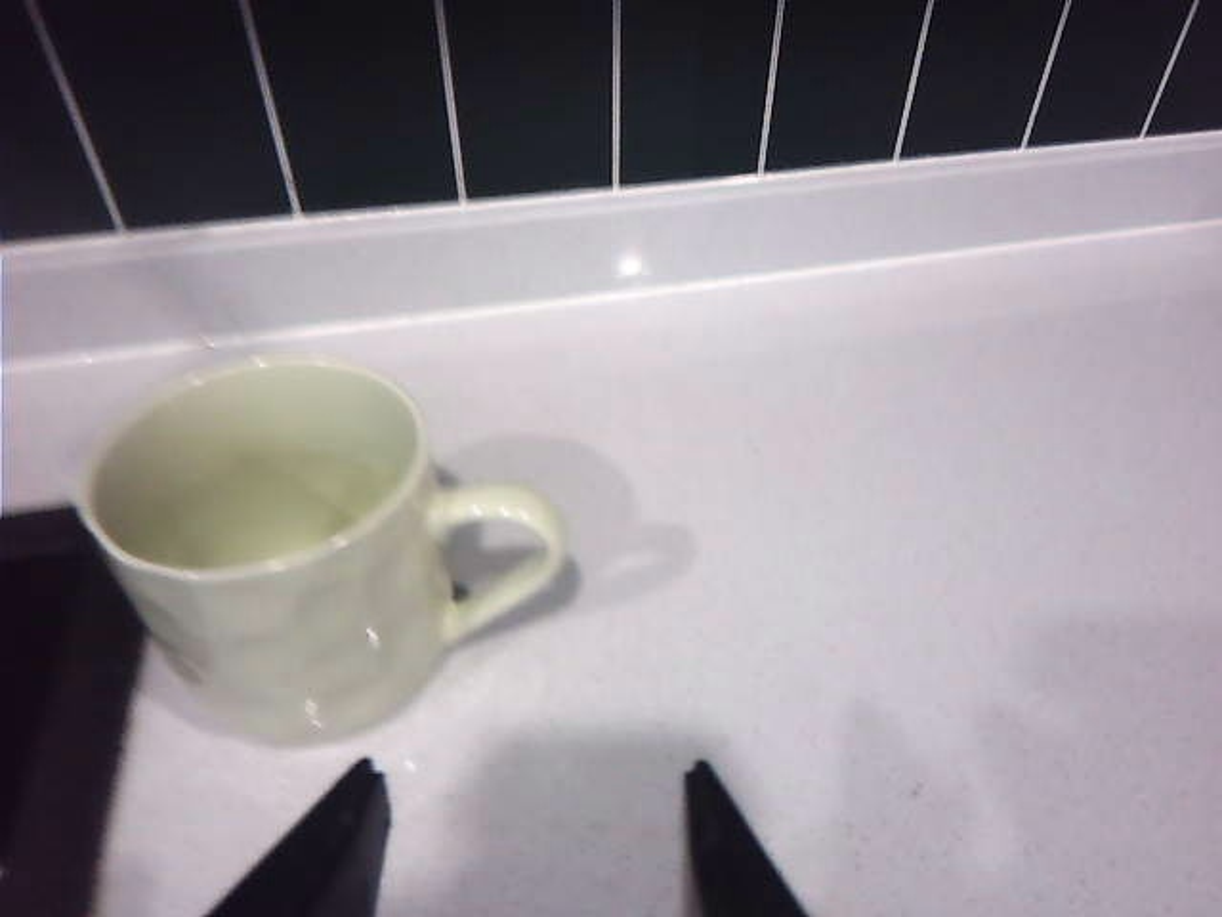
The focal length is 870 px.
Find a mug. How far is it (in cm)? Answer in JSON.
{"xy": [270, 514], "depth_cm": 29.2}
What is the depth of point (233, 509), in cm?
28.2
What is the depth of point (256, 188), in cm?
40.1
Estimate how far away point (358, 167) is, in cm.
40.5
